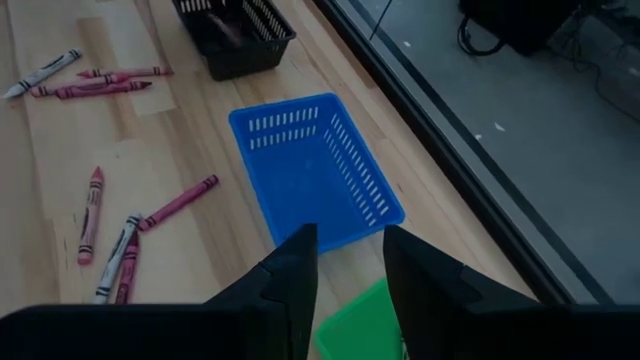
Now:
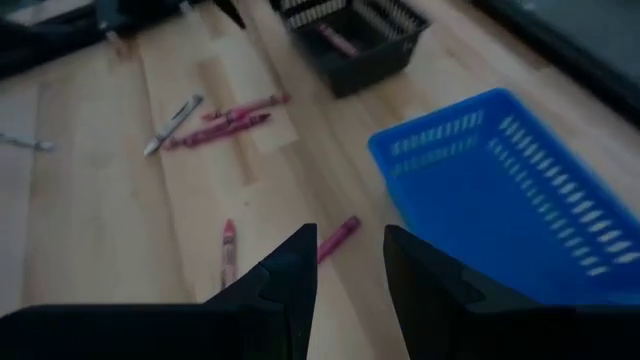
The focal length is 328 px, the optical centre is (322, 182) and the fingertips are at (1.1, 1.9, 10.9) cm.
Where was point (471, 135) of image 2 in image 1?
[310, 125]
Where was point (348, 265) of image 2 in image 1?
[204, 212]
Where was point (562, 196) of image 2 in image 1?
[361, 178]
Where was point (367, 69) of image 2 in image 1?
[243, 60]
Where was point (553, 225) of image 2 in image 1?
[356, 199]
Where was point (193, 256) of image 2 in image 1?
[55, 196]
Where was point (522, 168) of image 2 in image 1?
[341, 156]
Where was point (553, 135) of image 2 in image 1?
[358, 133]
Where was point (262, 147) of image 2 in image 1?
[140, 110]
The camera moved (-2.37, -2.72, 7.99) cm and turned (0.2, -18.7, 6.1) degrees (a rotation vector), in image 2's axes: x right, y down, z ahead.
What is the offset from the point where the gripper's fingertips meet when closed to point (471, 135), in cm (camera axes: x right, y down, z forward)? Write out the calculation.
Same point in image 1: (310, 125)
Lens distortion: small
With the camera's turn undone = (310, 125) rotated by (-0.2, 18.7, -6.1) degrees = (413, 120)
Shift in x = 413 - 471 = -58 px
Pixels from centre = 413 - 322 = 91 px
Depth = (focal length * move right - pixels from centre * move ahead) / shift = (328 * (-2.37) - 91 * 7.99) / (-58) = (-777.36 - 727.09) / (-58) = -1504.45 / (-58) = 25.9 cm
Right of the camera = (x - centre x) * depth / focal length = (471 - 322) * 25.9 / 328 = 11.8 cm
Down from the camera = (y - centre y) * depth / focal length = (135 - 182) * 25.9 / 328 = -3.7 cm
Offset = (right, down, depth) - fingertips = (11.8, -3.7, 25.9) - (1.1, 1.9, 10.9) = (10.7, -5.6, 15.0) cm
If I closed now, would that point be between the fingertips? no
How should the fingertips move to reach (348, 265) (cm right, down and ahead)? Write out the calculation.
Same point in image 1: (204, 212)
Lens distortion: small
With the camera's turn undone = (204, 212) rotated by (-0.2, 18.7, -6.1) degrees = (319, 218)
Shift in y = 218 - 265 = -47 px
Pixels from centre = 218 - 182 = 36 px
Depth = (focal length * move down - pixels from centre * move ahead) / shift = (328 * (-2.72) - 36 * 7.99) / (-47) = (-892.16 - 287.64) / (-47) = -1179.8 / (-47) = 25.1 cm
Right of the camera = (x - centre x) * depth / focal length = (348 - 322) * 25.1 / 328 = 2.0 cm
Down from the camera = (y - centre y) * depth / focal length = (265 - 182) * 25.1 / 328 = 6.4 cm
Offset = (right, down, depth) - fingertips = (2.0, 6.4, 25.1) - (1.1, 1.9, 10.9) = (0.9, 4.5, 14.2) cm
If I closed now, would that point be between the fingertips? no
